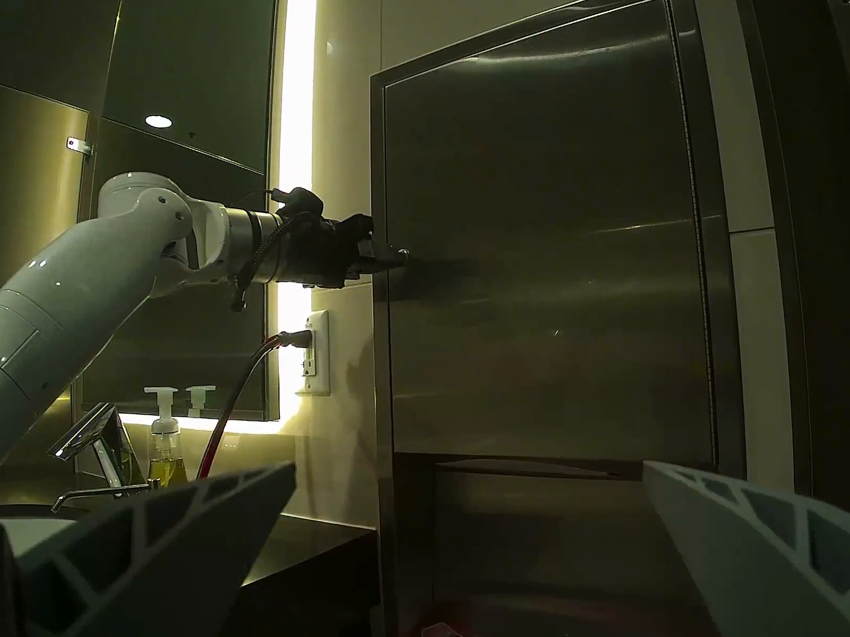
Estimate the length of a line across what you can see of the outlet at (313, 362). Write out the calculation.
True span ≈ 11.9 cm
Edges: (313, 395), (315, 311)
Span in pixels = sqrt((315 - 313)^2 + (395 - 311)^2) = 84 px
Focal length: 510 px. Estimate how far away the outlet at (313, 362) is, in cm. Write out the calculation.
Distance = focal length * true span / span in pixels = 510 * 11.9 / 84 = 72.2 cm
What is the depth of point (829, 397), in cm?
24.1
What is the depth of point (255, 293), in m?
0.72
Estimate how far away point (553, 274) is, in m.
0.57
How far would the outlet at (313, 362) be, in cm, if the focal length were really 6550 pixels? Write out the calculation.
Distance = focal length * true span / span in pixels = 6550 * 11.9 / 84 = 927.9 cm
